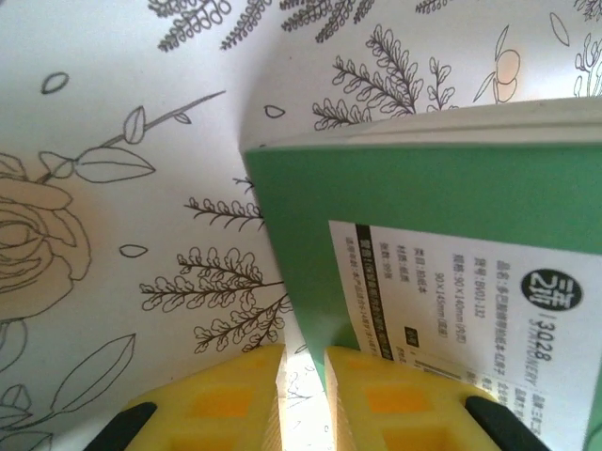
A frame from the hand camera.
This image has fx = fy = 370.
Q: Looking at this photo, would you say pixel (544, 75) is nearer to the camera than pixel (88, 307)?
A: No
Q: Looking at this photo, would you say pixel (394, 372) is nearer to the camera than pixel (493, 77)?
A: Yes
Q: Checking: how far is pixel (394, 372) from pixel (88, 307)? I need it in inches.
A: 2.4
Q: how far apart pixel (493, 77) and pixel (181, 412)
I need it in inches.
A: 4.2
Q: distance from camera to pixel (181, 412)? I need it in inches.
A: 2.5
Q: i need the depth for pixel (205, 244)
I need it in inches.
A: 2.9
